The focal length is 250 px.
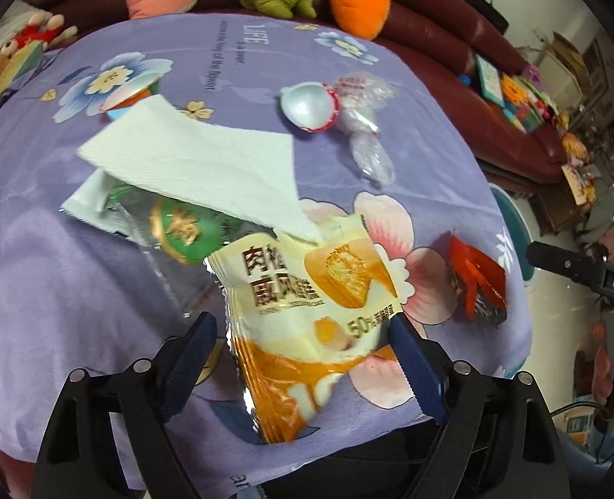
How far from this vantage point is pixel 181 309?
0.129 m

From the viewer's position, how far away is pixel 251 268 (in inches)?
4.00

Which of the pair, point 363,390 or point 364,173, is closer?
point 363,390

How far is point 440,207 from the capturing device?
23.5 cm

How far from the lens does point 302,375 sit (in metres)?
0.090

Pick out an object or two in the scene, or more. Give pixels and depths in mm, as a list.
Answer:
- yellow cake wrapper (308, 307): 103 mm

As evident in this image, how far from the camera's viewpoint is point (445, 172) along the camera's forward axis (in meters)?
0.267

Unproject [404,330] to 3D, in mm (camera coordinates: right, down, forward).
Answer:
(41, 34, 97)

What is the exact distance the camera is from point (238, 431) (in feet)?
0.360

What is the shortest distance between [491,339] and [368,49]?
21.73 inches

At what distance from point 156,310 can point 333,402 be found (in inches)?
4.76

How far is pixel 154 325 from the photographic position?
0.396 ft

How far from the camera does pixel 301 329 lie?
0.315ft

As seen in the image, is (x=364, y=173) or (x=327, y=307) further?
(x=364, y=173)

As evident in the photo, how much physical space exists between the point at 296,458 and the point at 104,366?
12.9 centimetres

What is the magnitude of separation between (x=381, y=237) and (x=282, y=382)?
0.463 feet

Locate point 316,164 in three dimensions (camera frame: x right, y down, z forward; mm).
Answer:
(8, -73, 206)
